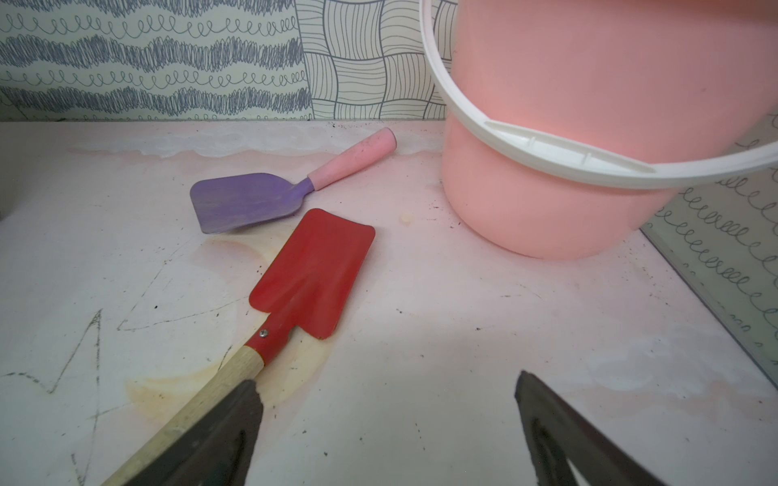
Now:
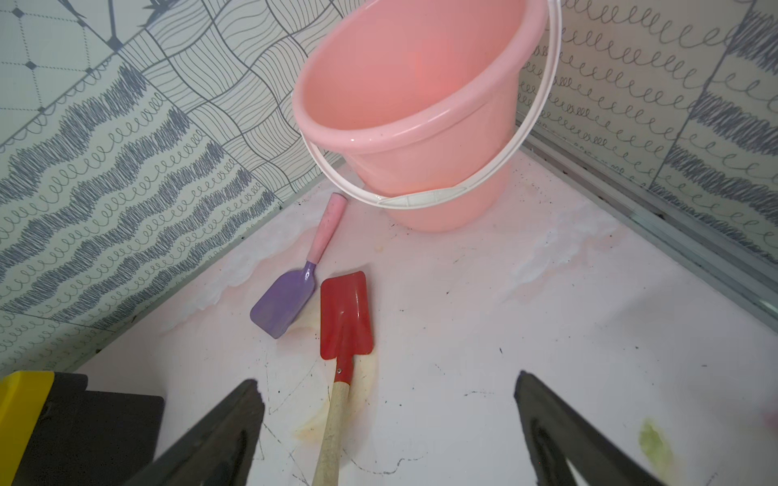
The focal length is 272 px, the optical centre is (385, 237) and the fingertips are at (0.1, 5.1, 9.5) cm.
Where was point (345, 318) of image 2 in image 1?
[314, 271]
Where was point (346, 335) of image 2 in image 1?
[302, 294]
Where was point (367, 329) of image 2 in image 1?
[338, 304]
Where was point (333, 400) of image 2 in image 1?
[224, 372]
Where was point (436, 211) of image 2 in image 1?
[535, 202]
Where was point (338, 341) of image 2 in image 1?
[287, 293]
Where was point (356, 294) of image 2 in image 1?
[350, 251]
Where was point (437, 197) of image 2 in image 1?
[582, 162]
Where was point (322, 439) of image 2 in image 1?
[163, 425]
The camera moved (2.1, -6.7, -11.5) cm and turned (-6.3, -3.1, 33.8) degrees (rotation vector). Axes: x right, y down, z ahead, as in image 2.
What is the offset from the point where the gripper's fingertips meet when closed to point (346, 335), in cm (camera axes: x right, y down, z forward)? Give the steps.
In image 1: (302, 294)
Lens distortion: small, but non-square pixels can throw off triangulation
Depth by eye ≈ 31.2 cm
Right of the camera ≈ -4.4 cm
Down from the camera ≈ 10.5 cm
Offset = (right, down, depth) - fingertips = (-4.4, 10.5, 31.2) - (0.1, 5.1, 9.5) = (-4.5, 5.4, 21.7) cm
If I closed now, would that point be between the fingertips? no
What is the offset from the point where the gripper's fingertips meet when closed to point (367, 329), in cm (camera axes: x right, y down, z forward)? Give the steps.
In image 1: (338, 304)
Lens distortion: small, but non-square pixels can throw off triangulation
Depth by eye ≈ 30.9 cm
Right of the camera ≈ -2.0 cm
Down from the camera ≈ 9.7 cm
Offset = (right, down, depth) - fingertips = (-2.0, 9.7, 30.9) - (0.1, 5.1, 9.5) = (-2.1, 4.6, 21.4) cm
If I closed now, would that point be between the fingertips? no
